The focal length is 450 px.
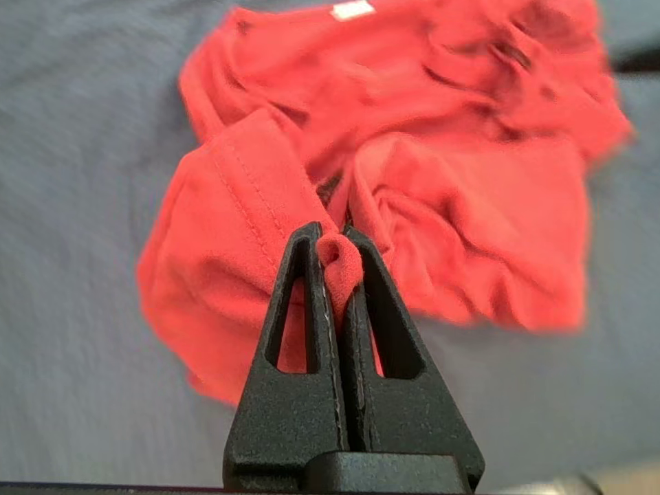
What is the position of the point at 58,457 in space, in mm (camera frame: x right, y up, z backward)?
(-157, -122, -243)

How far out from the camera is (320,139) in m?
0.307

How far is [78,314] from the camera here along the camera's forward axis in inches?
9.98

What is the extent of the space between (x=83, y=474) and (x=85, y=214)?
0.507 feet

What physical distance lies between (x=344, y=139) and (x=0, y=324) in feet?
0.800

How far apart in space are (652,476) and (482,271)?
208 mm

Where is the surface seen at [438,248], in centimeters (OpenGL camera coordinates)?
(6.2, -0.1, -26.9)

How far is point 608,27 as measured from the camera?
15.22 inches

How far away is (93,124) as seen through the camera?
0.281 metres

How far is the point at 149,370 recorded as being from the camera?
25.7 centimetres

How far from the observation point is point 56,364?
0.247 meters

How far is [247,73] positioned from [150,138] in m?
0.078

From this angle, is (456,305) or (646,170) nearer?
(456,305)

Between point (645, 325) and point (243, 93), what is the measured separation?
0.322 meters

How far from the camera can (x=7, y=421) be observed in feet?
0.791

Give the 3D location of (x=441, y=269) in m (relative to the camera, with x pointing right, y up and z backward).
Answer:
(0.063, -0.013, -0.265)

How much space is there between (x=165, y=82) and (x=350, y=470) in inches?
11.88

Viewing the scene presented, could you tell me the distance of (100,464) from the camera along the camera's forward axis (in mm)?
247

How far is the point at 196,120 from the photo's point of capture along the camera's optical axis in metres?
0.279

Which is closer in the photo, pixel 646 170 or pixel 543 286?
pixel 543 286

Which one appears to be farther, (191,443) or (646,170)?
(646,170)
